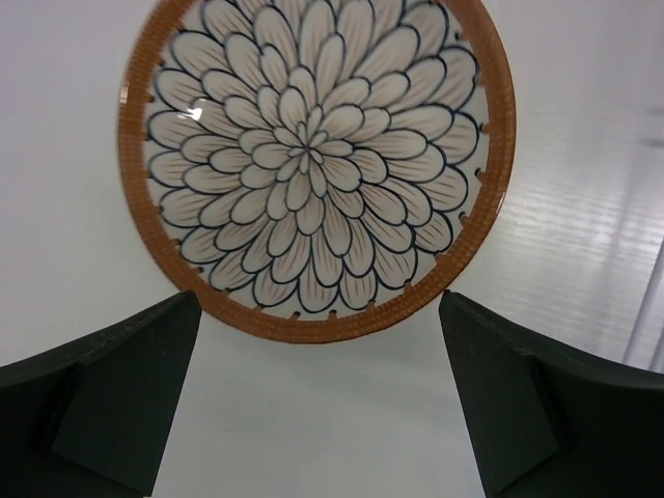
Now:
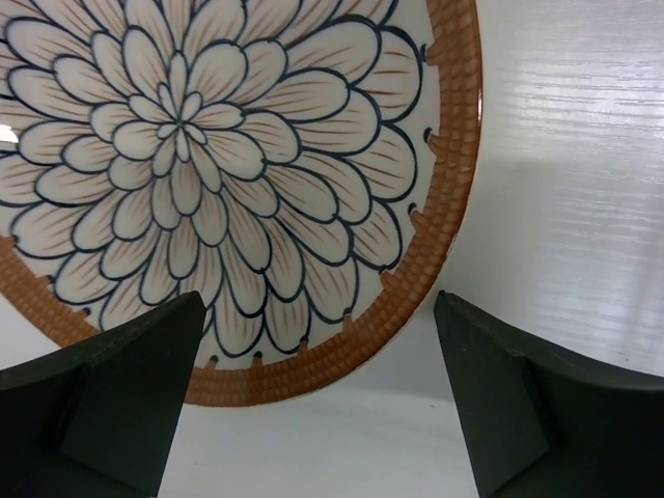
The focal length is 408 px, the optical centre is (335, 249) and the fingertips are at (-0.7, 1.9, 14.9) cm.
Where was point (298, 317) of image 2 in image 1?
[367, 288]
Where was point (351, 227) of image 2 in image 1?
[414, 229]
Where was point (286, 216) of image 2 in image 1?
[368, 219]
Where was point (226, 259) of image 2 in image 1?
[315, 246]
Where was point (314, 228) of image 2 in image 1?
[387, 228]
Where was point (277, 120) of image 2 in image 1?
[376, 156]
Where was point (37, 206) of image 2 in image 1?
[181, 190]
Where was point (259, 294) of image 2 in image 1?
[337, 271]
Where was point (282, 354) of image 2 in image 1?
[353, 310]
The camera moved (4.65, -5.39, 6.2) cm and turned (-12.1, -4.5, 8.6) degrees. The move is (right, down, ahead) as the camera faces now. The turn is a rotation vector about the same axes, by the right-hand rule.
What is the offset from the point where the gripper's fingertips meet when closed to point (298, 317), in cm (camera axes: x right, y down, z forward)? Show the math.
Match in image 1: (367, 288)
Lens distortion: small
Without the rotation = (367, 288) rotated by (12.1, 4.5, -8.6) degrees = (399, 194)
Parallax in y = 194 - 317 = -123 px
Pixels from centre = 194 - 249 = -55 px
Depth = (focal length · move down - pixels from centre · move ahead) / parallax = (408 · (-5.39) - (-55) · 6.2) / (-123) = (-2199.12 - (-341)) / (-123) = -1858.12 / (-123) = 15.1 cm
Right of the camera = (x - centre x) · depth / focal length = (298 - 335) · 15.1 / 408 = -1.4 cm
Down from the camera = (y - centre y) · depth / focal length = (317 - 249) · 15.1 / 408 = 2.5 cm
Offset = (right, down, depth) - fingertips = (-1.4, 2.5, 15.1) - (-0.7, 1.9, 14.9) = (-0.7, 0.6, 0.2) cm
Between the fingers? yes
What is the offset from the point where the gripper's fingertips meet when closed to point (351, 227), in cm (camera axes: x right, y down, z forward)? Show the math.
Match in image 1: (414, 229)
Lens distortion: small
Without the rotation = (414, 229) rotated by (12.1, 4.5, -8.6) degrees = (441, 124)
Parallax in y = 124 - 227 = -103 px
Pixels from centre = 124 - 249 = -125 px
Depth = (focal length · move down - pixels from centre · move ahead) / parallax = (408 · (-5.39) - (-125) · 6.2) / (-103) = (-2199.12 - (-775)) / (-103) = -1424.12 / (-103) = 13.8 cm
Right of the camera = (x - centre x) · depth / focal length = (351 - 335) · 13.8 / 408 = 0.5 cm
Down from the camera = (y - centre y) · depth / focal length = (227 - 249) · 13.8 / 408 = -0.7 cm
Offset = (right, down, depth) - fingertips = (0.5, -0.7, 13.8) - (-0.7, 1.9, 14.9) = (1.2, -2.6, -1.1) cm
Between the fingers? no
